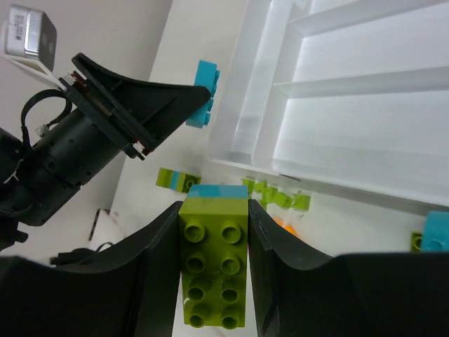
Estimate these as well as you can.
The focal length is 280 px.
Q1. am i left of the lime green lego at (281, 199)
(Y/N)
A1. Y.

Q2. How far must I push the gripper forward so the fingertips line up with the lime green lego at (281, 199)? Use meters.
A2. 0.092 meters.

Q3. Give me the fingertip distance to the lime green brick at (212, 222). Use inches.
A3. 1.1 inches.

